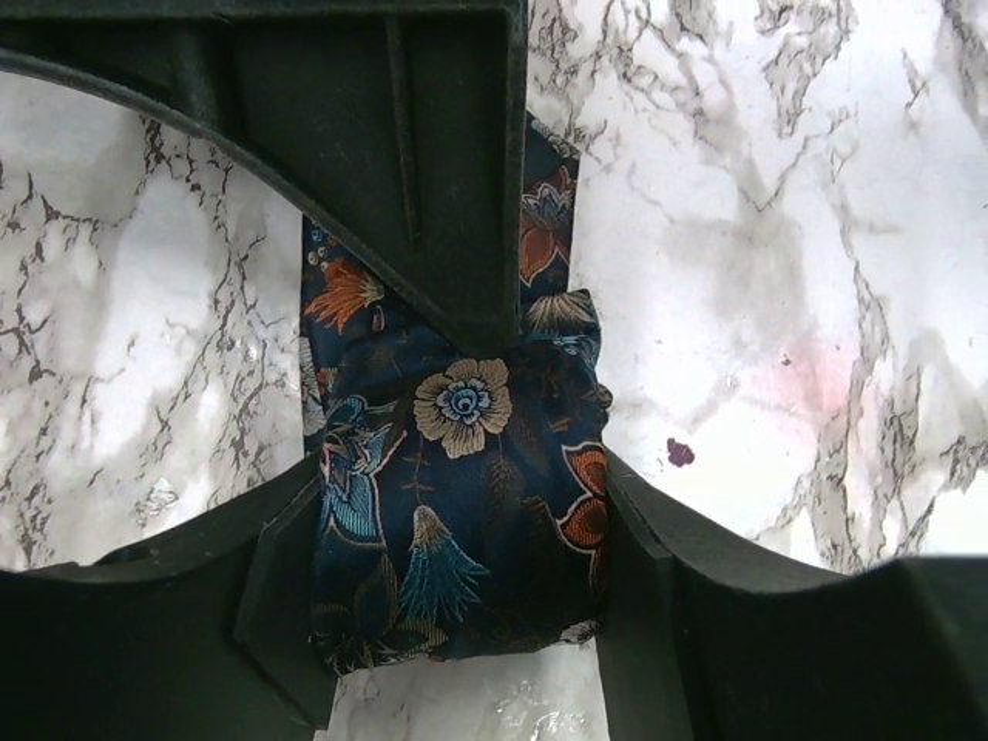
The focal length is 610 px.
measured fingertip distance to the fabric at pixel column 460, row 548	44 millimeters.
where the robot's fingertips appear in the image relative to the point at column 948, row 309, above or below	Below.
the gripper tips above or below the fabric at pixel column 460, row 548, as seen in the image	Above.
